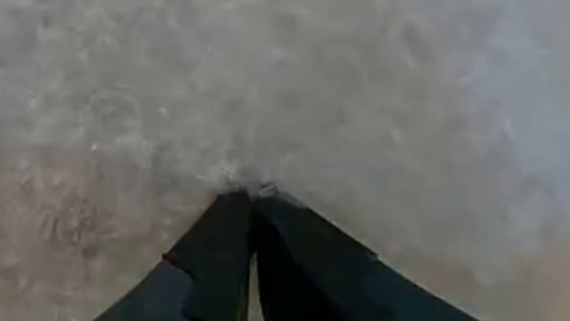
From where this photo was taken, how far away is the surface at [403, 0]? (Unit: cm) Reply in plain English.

Roughly 10.0 cm from the viewpoint.

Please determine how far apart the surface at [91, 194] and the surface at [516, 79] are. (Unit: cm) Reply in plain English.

~7.5 cm

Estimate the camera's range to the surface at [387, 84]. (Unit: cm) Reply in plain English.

Approximately 10.1 cm.

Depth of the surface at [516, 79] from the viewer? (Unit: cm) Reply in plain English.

10.3 cm.

